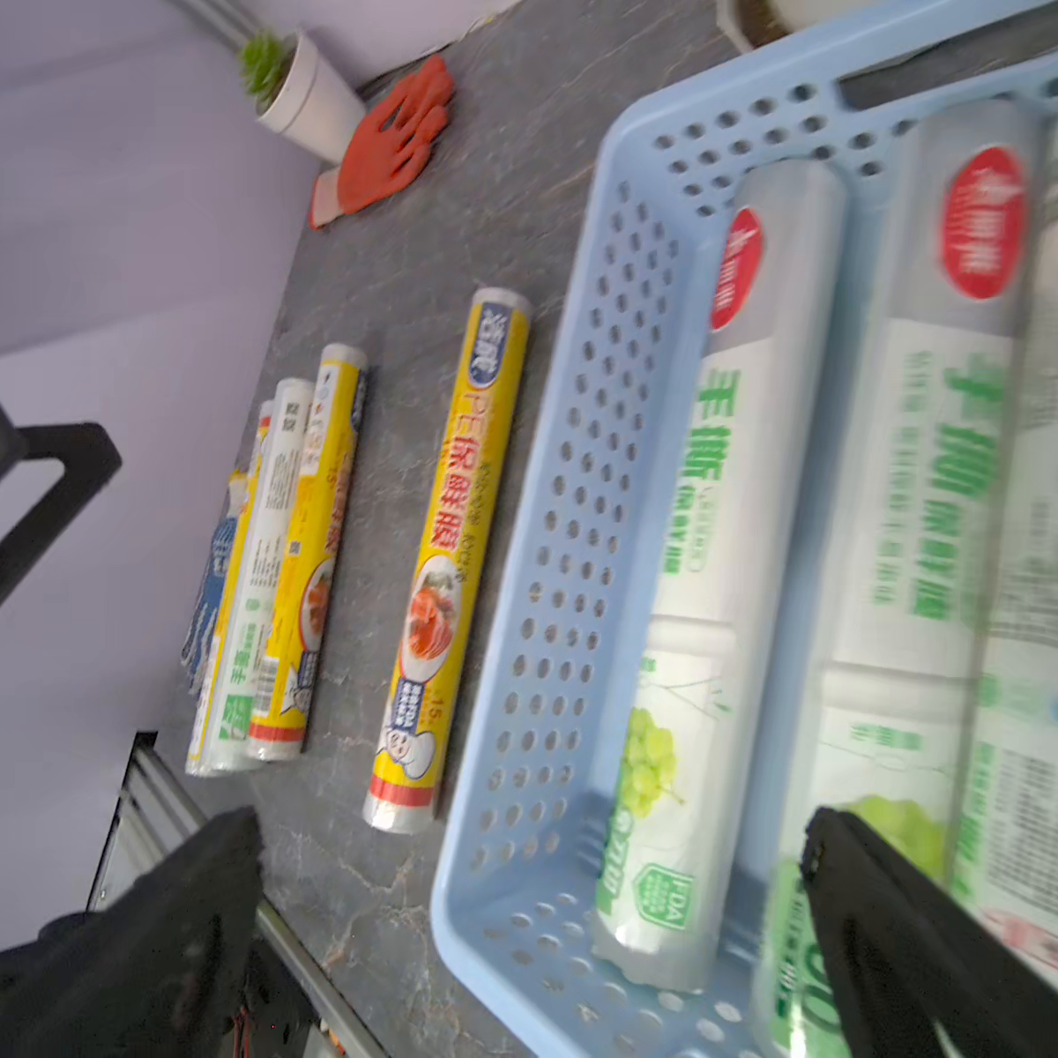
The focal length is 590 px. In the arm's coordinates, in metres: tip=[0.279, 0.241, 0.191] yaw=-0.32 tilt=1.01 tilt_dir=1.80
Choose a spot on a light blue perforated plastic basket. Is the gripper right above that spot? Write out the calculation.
Light blue perforated plastic basket: at (766, 108)
Where the gripper would land: (790, 800)
Offset right in the picture: about 0.030 m (measured in the arm's xy plane; from this camera angle, the point appears left of the landing spot)
Offset up in the picture: about 0.240 m
Picture right, in the arm's axes = (cos(yaw), sin(yaw)) = (cos(-0.32), sin(-0.32)) = (0.949, -0.315)
Picture up, in the arm's axes = (-sin(yaw), cos(yaw)) = (0.315, 0.949)
Move = offset right * picture right + offset up * picture up = 0.030 * (0.949, -0.315) + 0.240 * (0.315, 0.949) = (0.104, 0.218) m
New position = tip + move = (0.279, 0.241) + (0.104, 0.218) = (0.383, 0.459) m
Length of the move = sqrt(0.104^2 + 0.218^2) = 0.242 m
Lined up (within 0.02 m)? 0.242 >= 0.02, so no
